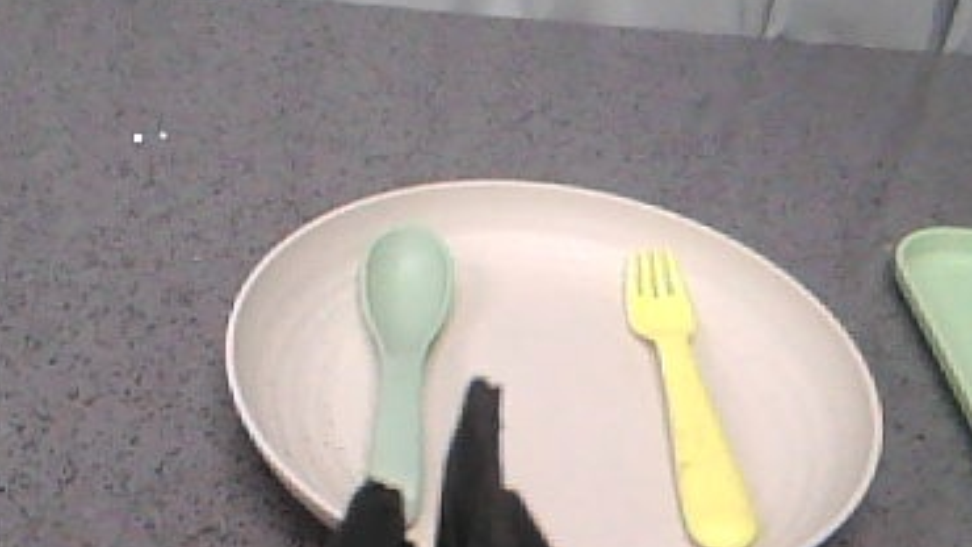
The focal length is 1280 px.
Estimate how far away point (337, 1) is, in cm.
75.0
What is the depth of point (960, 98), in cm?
72.0
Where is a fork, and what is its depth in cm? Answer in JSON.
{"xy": [721, 522], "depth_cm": 41.1}
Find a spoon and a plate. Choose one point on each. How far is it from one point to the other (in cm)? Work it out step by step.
Spoon: pixel (405, 280), depth ~ 48.8 cm
Plate: pixel (539, 251), depth ~ 52.8 cm
Difference in the image plane ~ 5.5 cm
Depth difference = 52.8 - 48.8 = 4.0 cm
Total distance = sqrt(difference in the image plane**2 + depth difference**2) = sqrt(5.5**2 + 4.0**2) = 6.8 cm
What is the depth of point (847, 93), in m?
0.713
